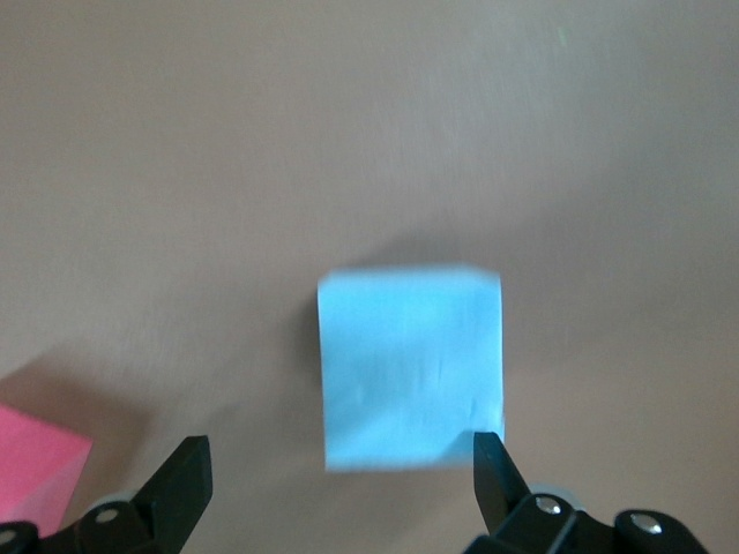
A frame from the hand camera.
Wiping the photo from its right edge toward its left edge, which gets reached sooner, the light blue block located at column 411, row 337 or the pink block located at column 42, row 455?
the light blue block
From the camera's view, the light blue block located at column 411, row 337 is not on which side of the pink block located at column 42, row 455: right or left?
left
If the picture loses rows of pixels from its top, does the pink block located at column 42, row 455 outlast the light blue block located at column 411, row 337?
yes
